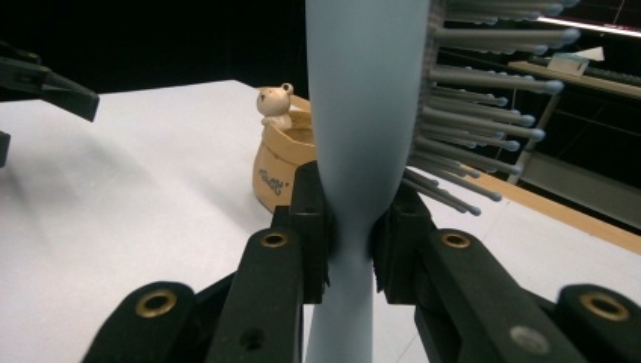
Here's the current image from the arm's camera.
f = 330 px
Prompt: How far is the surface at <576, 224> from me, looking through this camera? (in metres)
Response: I'd say 0.383 metres.

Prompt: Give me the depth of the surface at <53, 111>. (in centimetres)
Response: 38.8 centimetres, roughly.

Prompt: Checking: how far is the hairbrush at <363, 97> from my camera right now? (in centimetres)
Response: About 6.3 centimetres.

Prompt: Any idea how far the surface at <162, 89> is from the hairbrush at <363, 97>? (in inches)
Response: Roughly 20.8 inches.

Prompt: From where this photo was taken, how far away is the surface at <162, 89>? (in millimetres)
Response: About 509 millimetres from the camera.

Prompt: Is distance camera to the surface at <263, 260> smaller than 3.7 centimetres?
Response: no

